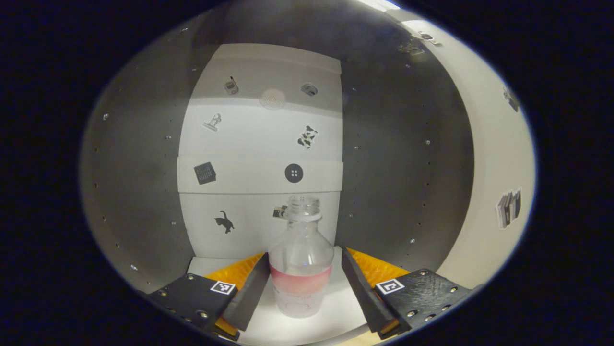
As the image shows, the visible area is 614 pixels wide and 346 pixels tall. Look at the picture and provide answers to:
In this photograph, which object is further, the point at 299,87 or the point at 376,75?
the point at 299,87

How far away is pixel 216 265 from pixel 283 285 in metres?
0.232

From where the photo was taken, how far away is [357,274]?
0.089 metres

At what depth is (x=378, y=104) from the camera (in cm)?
24.0

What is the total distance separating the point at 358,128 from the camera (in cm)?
30.2

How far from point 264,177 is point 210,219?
0.152 m

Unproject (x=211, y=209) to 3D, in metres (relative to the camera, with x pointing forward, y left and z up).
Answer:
(0.255, 0.186, -0.076)

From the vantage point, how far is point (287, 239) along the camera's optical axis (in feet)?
0.377

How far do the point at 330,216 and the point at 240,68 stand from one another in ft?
1.516

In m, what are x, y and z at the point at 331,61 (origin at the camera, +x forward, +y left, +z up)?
(0.331, -0.077, 0.384)

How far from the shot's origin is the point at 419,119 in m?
0.165

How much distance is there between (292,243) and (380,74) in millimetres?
348

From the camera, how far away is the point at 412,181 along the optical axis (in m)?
0.187

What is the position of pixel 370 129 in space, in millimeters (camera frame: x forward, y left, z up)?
(269, -126, 103)

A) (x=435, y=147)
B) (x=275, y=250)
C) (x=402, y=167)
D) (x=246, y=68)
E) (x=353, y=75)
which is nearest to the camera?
(x=275, y=250)

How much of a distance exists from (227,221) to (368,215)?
0.281 meters

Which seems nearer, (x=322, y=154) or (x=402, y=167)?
(x=402, y=167)

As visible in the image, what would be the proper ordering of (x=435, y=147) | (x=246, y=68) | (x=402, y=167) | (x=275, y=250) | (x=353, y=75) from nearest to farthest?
(x=275, y=250)
(x=435, y=147)
(x=402, y=167)
(x=246, y=68)
(x=353, y=75)

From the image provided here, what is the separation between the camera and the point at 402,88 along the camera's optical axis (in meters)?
0.180

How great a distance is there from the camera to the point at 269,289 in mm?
193

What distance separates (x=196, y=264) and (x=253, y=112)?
38.8 cm

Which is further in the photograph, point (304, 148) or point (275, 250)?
point (304, 148)

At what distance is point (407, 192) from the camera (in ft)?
0.637
